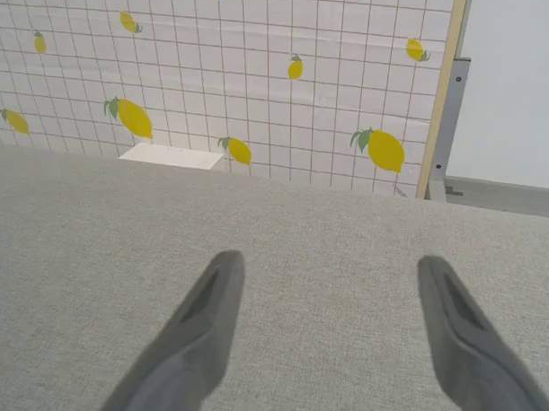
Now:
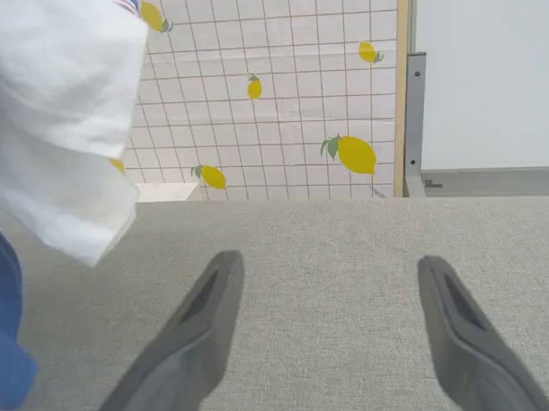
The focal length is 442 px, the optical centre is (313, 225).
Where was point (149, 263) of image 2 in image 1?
[186, 228]
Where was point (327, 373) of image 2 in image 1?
[357, 364]
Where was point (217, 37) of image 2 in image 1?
[267, 11]
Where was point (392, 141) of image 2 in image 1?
[423, 142]
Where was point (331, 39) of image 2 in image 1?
[380, 30]
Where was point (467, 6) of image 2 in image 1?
[520, 19]
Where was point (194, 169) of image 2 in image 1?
[221, 140]
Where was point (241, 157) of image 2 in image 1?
[270, 135]
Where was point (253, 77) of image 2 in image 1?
[296, 57]
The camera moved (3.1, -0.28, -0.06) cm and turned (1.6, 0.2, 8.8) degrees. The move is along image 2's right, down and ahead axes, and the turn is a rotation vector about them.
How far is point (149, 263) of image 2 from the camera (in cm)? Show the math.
In image 1: (186, 228)
Lens distortion: small
Corrected for the turn = (186, 228) rotated by (-1.6, -0.2, -8.8) degrees = (187, 260)
Shift in x = 187 - 149 = 38 px
Pixels from centre = 187 - 313 = -126 px
Depth = (focal length · move right - pixels from centre · move ahead) / shift = (442 · 3.1 - (-126) · (-0.06)) / 38 = (1370.2 - 7.56) / 38 = 1362.64 / 38 = 35.9 cm
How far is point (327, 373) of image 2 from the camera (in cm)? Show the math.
In image 1: (357, 364)
Lens distortion: small
Corrected for the turn = (357, 364) rotated by (-1.6, -0.2, -8.8) degrees = (378, 369)
Shift in x = 378 - 327 = 51 px
Pixels from centre = 378 - 313 = 65 px
Depth = (focal length · move right - pixels from centre · move ahead) / shift = (442 · 3.1 - 65 · (-0.06)) / 51 = (1370.2 - (-3.9)) / 51 = 1374.1 / 51 = 26.9 cm
